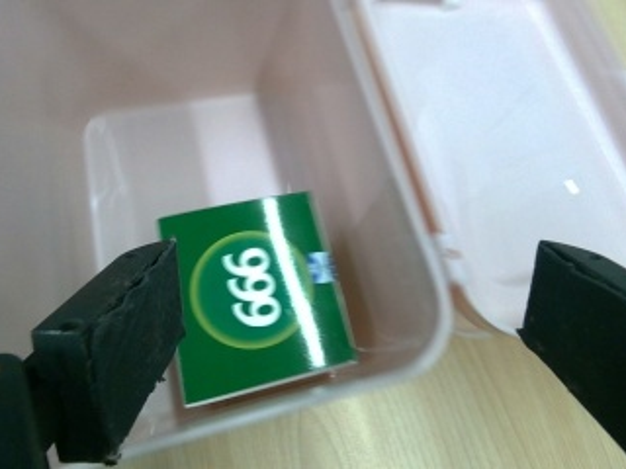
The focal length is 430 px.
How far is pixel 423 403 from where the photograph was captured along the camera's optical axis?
10.54 inches

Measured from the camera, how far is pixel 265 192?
0.304 meters

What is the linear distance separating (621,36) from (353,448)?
0.473 m

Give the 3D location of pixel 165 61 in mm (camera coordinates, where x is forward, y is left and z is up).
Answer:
(288, 100, 117)

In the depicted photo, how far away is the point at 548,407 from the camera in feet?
0.912

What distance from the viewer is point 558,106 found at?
0.378 m

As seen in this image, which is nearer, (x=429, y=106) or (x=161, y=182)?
(x=161, y=182)

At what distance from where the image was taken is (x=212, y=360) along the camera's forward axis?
19.5 cm

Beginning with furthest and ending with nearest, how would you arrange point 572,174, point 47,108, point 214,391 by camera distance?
point 572,174, point 47,108, point 214,391

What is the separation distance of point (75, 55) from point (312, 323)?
0.219 metres

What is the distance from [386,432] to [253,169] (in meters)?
0.197

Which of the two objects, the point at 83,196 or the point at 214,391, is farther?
the point at 83,196

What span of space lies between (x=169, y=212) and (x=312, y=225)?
0.384ft

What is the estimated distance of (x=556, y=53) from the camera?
0.403 m

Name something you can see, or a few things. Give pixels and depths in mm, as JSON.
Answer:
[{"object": "green carton", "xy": [259, 294], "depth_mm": 208}, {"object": "box wall", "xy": [196, 59], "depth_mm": 293}]

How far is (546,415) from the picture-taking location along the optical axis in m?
0.276

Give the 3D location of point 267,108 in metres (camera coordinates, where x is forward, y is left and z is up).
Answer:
(0.323, 0.035, 0.096)

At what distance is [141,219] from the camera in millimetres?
284
